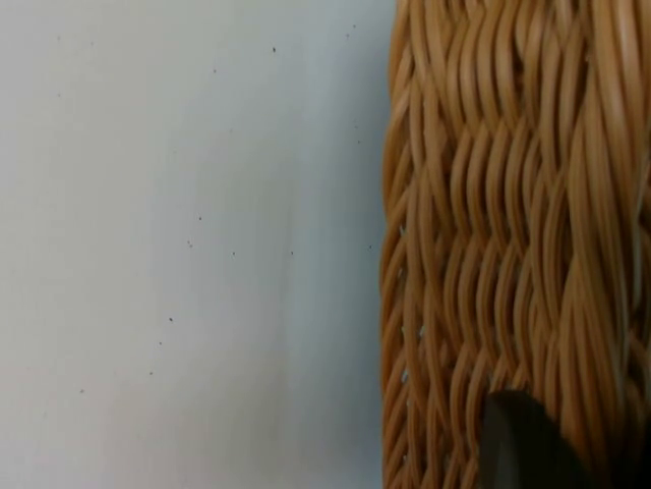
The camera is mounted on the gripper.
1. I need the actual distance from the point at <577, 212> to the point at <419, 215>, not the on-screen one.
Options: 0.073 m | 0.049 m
0.049 m
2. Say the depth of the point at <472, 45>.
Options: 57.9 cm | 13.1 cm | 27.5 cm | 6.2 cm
13.1 cm
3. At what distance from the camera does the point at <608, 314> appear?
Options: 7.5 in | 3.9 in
3.9 in
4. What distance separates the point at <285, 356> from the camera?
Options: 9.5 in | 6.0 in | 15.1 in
9.5 in
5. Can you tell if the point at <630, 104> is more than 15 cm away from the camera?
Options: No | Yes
No
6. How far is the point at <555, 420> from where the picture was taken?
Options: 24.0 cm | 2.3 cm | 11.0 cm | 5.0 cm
11.0 cm
